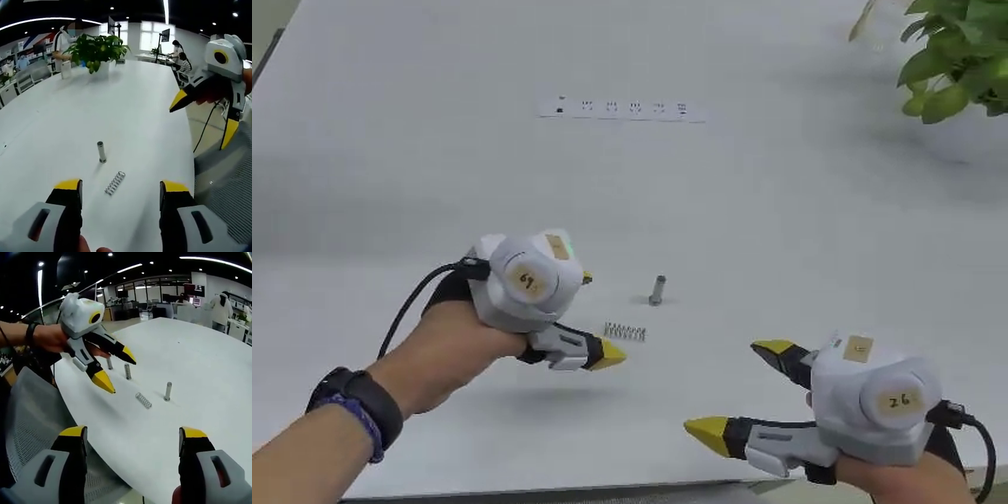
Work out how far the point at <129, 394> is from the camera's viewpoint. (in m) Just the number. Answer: 0.3
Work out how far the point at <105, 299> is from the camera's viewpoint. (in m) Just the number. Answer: 4.9
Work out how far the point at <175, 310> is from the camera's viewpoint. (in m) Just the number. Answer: 2.1
